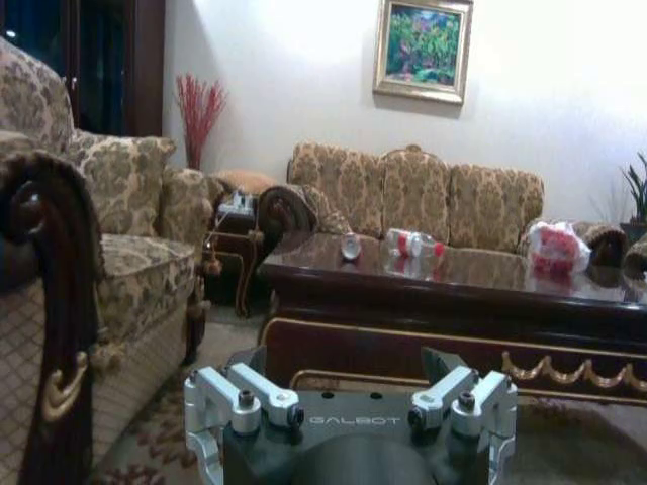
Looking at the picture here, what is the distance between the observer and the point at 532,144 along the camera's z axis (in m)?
2.932

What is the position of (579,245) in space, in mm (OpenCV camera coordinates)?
(927, 0, 1202)

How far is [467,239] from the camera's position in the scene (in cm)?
254.3

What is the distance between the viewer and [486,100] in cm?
289.3

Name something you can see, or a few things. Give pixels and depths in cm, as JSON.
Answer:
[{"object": "bottle", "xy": [414, 244], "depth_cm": 113.5}]

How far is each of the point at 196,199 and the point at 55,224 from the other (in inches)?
31.17

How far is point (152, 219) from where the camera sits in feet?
4.412

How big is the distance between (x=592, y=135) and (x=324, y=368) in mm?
3335

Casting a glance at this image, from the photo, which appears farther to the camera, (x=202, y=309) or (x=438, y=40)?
(x=438, y=40)

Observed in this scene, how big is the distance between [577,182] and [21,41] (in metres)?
4.571

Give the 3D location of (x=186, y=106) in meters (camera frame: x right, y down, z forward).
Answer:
(-1.128, -0.827, 2.601)

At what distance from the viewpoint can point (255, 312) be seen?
7.085 feet

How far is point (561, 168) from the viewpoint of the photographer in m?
2.953

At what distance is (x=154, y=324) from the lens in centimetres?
109.4

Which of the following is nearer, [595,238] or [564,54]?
[595,238]

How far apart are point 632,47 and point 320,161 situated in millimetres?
2863

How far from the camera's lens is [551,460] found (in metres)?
1.199

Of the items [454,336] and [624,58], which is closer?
[454,336]
